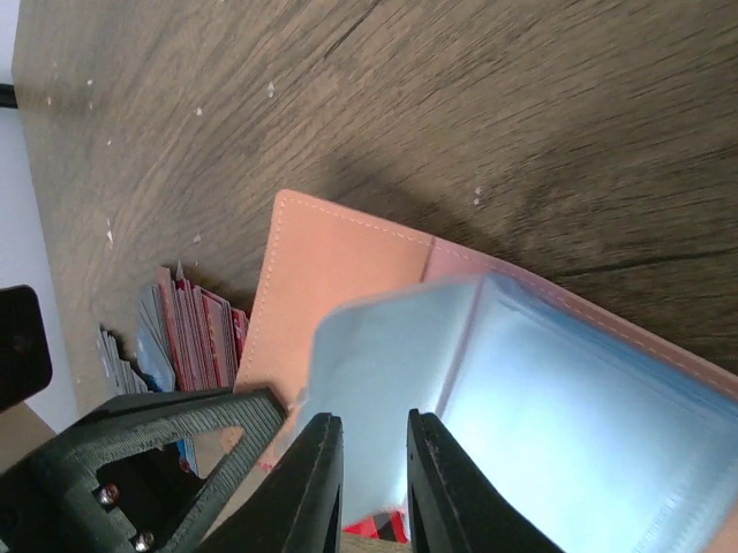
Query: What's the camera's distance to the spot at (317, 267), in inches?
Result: 6.1 in from the camera.
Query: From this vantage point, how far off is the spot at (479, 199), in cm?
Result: Estimated at 13.4 cm.
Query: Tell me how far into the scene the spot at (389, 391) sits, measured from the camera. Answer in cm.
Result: Around 14.0 cm.
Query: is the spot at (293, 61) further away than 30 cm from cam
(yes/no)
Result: No.
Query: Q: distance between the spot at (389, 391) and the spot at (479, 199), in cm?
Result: Roughly 6.5 cm in a straight line.
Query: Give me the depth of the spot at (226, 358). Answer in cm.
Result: 24.9 cm, roughly.
